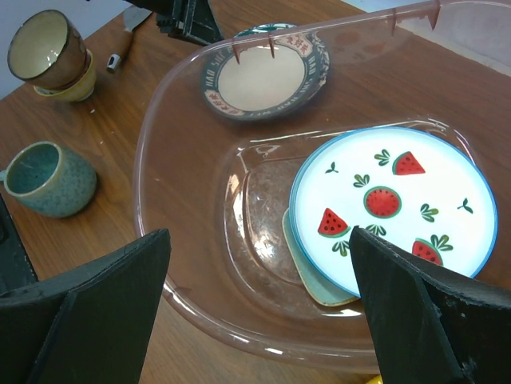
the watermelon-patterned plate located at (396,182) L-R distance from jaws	156 millimeters right.
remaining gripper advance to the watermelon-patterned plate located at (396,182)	162 millimeters.
